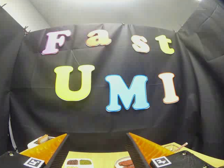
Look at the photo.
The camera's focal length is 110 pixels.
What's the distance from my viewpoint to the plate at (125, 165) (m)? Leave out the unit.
0.441
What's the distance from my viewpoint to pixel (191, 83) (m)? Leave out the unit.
0.902
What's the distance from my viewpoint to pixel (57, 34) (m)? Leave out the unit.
0.966
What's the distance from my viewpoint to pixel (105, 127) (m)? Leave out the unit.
0.741
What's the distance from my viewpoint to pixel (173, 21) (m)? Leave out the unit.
1.781
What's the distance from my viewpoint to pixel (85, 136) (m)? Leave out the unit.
0.701
